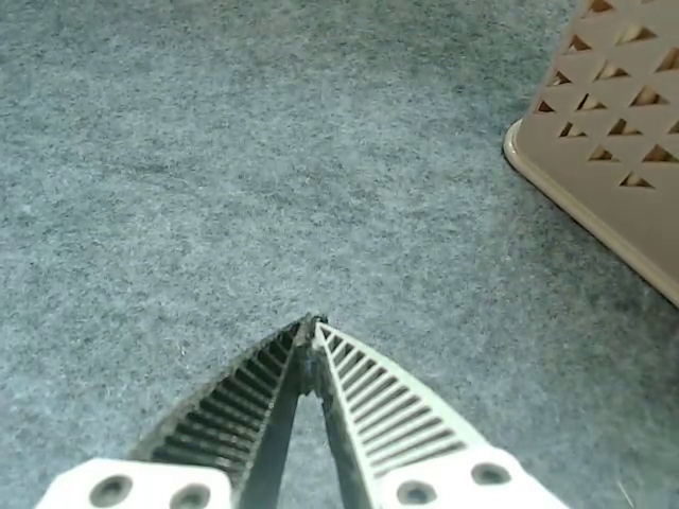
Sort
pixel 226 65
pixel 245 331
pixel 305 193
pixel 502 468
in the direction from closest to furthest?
pixel 502 468, pixel 245 331, pixel 305 193, pixel 226 65

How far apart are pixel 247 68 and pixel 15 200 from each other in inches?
4.96

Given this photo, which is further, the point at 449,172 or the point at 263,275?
the point at 449,172

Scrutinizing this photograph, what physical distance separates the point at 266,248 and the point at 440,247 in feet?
0.24

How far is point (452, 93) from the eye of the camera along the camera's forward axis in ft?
0.79

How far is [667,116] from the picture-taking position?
15.2cm

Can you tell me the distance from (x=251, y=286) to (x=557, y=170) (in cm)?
13.9

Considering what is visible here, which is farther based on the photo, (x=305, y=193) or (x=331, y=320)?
(x=305, y=193)

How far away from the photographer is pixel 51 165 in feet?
0.72

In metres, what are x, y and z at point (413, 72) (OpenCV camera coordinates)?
(0.038, -0.095, 0.249)

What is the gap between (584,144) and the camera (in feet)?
0.61

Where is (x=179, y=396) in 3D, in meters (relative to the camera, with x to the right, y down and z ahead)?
(-0.057, 0.050, 0.173)

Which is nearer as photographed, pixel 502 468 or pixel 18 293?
pixel 502 468

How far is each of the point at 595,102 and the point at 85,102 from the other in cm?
22.8

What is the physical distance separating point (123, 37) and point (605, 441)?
0.963ft

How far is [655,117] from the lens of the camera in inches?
6.13

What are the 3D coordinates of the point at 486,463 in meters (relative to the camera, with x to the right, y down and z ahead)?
(0.023, 0.032, 0.074)

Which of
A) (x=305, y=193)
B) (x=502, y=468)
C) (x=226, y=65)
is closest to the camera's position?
(x=502, y=468)

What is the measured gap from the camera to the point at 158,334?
18.3 cm

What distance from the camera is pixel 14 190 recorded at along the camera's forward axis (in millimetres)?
214

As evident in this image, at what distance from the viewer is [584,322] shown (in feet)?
0.61

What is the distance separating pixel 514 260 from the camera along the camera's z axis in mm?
198

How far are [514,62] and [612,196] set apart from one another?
0.331 ft
